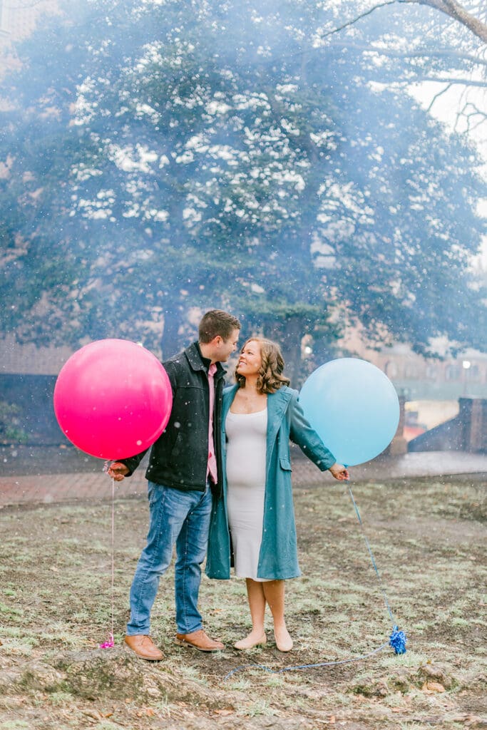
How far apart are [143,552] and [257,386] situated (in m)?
0.98

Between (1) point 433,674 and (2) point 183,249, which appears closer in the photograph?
(1) point 433,674

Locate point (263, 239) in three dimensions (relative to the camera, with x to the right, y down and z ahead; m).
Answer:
(0.33, -2.09, 11.74)

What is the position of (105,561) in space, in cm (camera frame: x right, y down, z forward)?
(-108, 154, 553)

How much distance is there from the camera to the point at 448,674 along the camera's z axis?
330 cm

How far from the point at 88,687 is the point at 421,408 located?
116ft

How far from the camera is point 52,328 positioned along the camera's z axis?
1276cm

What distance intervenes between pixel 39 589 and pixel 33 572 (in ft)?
1.41

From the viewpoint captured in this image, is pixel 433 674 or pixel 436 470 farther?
pixel 436 470

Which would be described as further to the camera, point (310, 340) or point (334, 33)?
point (310, 340)

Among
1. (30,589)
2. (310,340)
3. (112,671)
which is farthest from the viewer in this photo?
(310,340)

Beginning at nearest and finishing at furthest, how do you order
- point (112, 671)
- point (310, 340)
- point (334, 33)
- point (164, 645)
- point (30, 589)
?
1. point (112, 671)
2. point (164, 645)
3. point (30, 589)
4. point (334, 33)
5. point (310, 340)

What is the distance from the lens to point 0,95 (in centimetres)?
1193

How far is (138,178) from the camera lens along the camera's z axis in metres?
11.7

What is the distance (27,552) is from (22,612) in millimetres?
1537

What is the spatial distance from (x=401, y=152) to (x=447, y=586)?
28.5 feet

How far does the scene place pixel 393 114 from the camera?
1179 cm

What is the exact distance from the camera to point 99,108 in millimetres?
11555

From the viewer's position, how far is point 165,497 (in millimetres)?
3326

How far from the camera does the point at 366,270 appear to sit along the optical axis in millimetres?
12273

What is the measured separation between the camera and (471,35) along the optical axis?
975 cm

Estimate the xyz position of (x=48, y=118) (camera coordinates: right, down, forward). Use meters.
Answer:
(-3.29, -4.16, 11.91)

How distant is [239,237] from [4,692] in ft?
31.6
